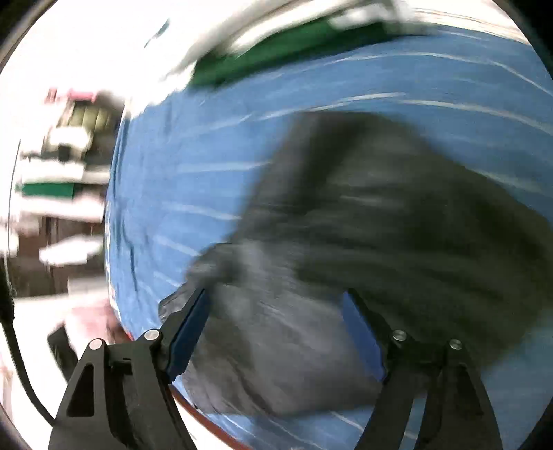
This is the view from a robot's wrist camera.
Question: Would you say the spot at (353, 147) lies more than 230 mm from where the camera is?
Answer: No

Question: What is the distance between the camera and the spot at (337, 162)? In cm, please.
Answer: 17.7 cm

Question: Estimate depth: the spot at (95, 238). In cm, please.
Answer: 125.0 cm

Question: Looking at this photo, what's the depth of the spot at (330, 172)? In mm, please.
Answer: 184 mm

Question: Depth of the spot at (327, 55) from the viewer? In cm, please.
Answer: 16.8 cm

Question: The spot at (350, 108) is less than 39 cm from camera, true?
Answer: Yes

